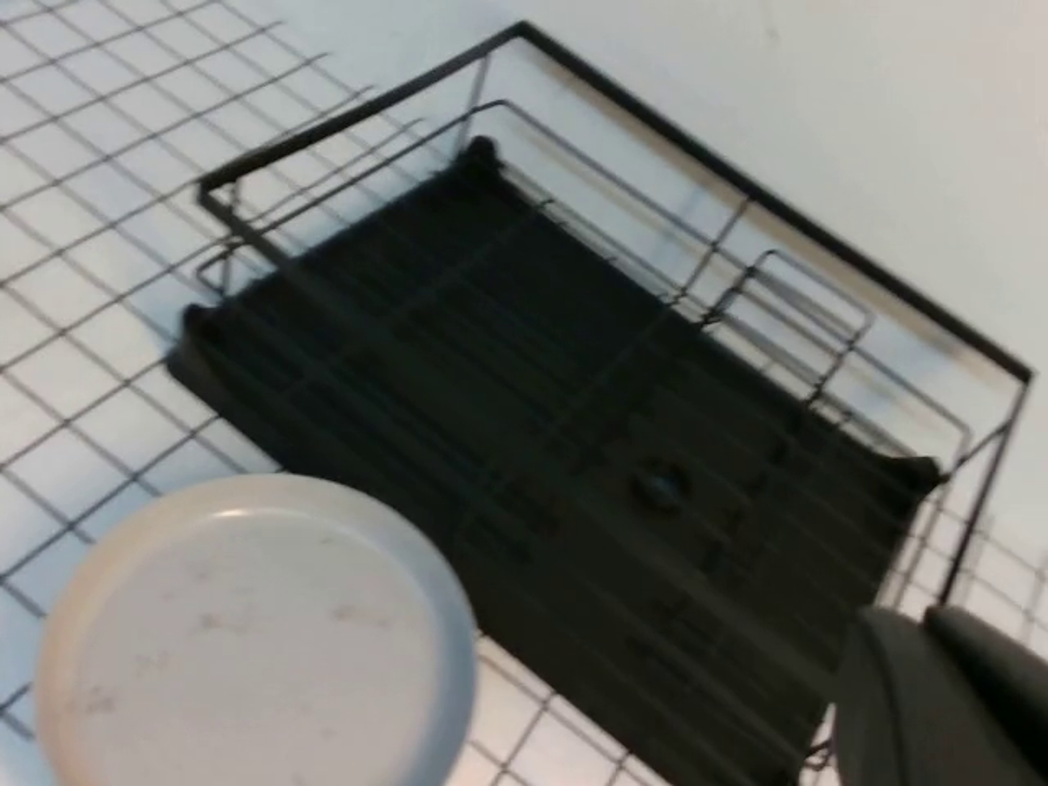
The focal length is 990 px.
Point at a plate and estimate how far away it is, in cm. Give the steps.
Pixel: (248, 631)
Edges: (45, 629), (475, 629)
Apparent span = 475 - 45 = 430 px
True span ≈ 19.4 cm
Distance from the camera = focal length × true span / apparent span = 990 × 19.4 / 430 = 44.7 cm
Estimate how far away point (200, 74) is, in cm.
73.1
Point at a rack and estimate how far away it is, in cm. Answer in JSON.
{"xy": [575, 410], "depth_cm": 64.2}
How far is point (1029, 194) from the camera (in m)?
0.594
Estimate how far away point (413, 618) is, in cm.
50.0
